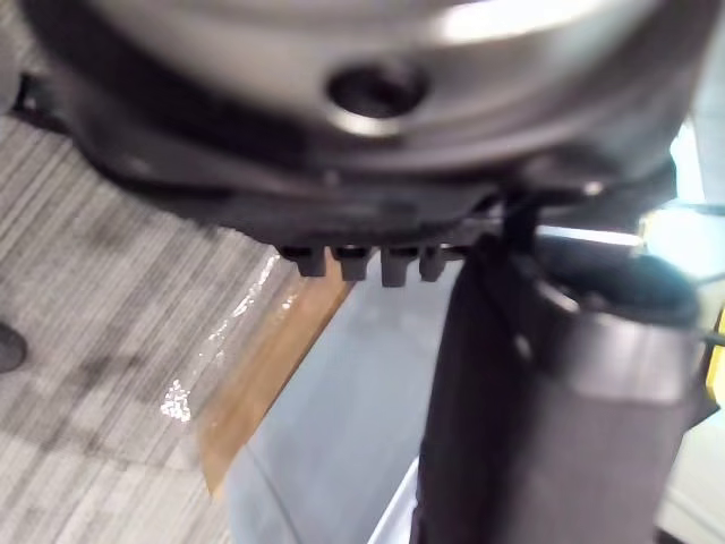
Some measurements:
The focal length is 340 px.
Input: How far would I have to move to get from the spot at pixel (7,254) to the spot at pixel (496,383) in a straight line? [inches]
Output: ~27.6 in.
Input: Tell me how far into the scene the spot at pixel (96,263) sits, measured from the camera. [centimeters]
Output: ~53.5 cm.
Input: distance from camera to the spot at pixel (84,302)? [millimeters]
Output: ~541 mm.
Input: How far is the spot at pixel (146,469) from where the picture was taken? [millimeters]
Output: ~681 mm.
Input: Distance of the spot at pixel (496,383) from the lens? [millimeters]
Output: ~52 mm.
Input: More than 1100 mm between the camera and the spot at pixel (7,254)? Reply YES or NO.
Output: NO.
